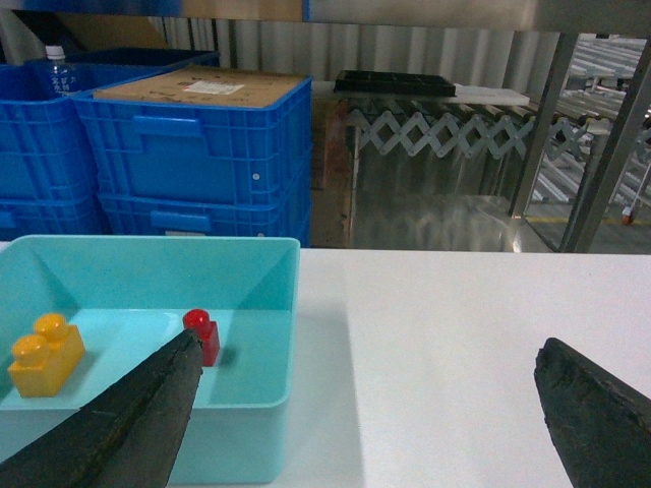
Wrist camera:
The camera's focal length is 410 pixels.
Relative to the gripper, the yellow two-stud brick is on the left.
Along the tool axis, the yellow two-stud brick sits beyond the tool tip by 7.9 inches.
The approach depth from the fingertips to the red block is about 9.6 inches.
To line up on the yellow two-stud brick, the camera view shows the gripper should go down.
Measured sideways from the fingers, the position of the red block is 5.7 inches to the left.
